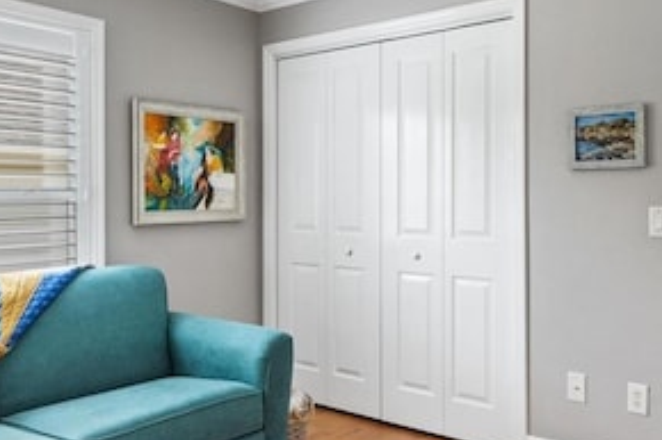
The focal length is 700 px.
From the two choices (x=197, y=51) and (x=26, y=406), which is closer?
(x=26, y=406)

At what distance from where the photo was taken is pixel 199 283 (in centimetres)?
392

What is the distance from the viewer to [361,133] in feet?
12.6

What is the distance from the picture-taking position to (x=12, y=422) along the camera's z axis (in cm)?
242

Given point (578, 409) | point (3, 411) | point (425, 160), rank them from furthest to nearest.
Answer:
point (425, 160) > point (578, 409) > point (3, 411)

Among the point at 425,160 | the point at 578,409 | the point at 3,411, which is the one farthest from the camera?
the point at 425,160

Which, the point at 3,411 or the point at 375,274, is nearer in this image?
the point at 3,411

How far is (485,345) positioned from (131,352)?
1.65 meters

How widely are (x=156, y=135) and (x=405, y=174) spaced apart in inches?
51.9

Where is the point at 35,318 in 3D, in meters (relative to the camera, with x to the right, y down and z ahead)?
(-1.13, 0.38, 2.73)

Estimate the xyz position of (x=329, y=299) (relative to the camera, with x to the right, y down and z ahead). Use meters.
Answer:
(0.00, 0.46, 4.05)

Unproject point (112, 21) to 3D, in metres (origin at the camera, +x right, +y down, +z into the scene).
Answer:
(-1.08, -0.99, 3.48)

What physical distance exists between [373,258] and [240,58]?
4.72 feet

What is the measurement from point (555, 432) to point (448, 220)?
1110mm

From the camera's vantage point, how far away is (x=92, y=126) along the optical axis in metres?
3.38

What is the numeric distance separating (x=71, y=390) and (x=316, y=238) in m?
1.71

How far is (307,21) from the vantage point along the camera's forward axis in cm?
402

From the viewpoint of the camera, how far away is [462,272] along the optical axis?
347 centimetres

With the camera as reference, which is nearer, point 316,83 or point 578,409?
point 578,409

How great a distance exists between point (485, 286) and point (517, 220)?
1.28 ft

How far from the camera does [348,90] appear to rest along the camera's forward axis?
3894 millimetres

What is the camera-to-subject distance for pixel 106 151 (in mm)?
3453

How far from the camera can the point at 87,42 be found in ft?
11.1
